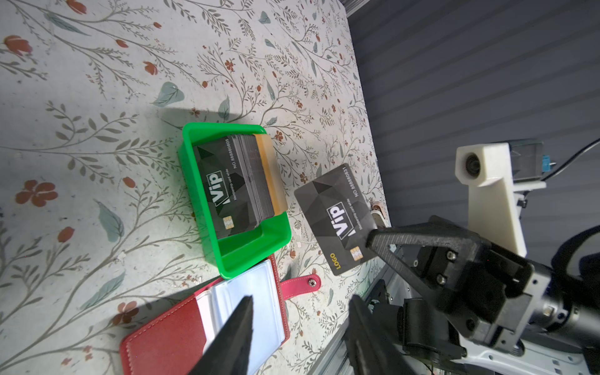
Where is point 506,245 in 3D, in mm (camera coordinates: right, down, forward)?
(166, 43, 169)

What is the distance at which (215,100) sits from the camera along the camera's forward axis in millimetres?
247

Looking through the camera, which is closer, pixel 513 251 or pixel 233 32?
pixel 513 251

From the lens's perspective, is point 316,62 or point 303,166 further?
point 316,62

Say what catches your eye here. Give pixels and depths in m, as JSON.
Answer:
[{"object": "red card holder", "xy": [162, 344], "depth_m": 0.159}]

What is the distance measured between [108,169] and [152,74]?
0.095 metres

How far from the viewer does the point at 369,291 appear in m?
0.465

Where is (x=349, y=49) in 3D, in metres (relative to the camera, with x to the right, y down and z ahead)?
(0.143, -0.374, 0.610)

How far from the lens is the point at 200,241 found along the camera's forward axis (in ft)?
0.685

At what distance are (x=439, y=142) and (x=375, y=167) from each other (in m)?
0.178

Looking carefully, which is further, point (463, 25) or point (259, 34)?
point (463, 25)

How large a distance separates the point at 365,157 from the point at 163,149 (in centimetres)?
48.1

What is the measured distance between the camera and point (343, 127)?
496 mm

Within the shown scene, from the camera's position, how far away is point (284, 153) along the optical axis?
1.070 feet

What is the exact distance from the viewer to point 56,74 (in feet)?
0.495

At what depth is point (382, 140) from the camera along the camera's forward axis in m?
0.668

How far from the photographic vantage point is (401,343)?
1.184ft

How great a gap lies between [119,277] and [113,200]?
0.055 meters
